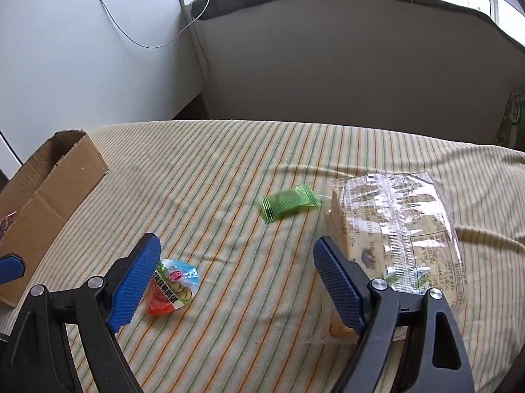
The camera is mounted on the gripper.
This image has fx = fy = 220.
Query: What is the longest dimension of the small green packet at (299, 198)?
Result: Approx. 4.7 centimetres
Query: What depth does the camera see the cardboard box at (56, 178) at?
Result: Approx. 20.1 centimetres
